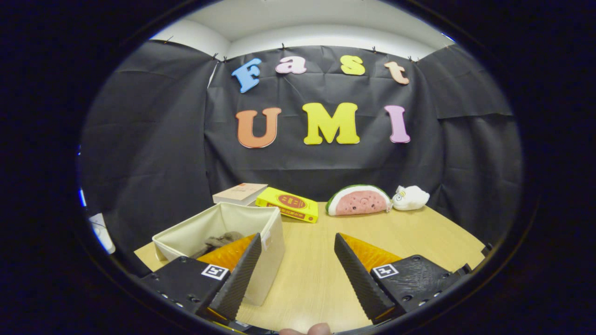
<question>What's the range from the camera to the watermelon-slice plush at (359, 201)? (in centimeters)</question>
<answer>61.2</answer>
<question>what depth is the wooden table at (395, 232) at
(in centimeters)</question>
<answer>41.7</answer>
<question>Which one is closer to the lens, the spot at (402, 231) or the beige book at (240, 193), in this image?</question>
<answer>spot at (402, 231)</answer>
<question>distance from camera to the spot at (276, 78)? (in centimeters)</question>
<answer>88.5</answer>
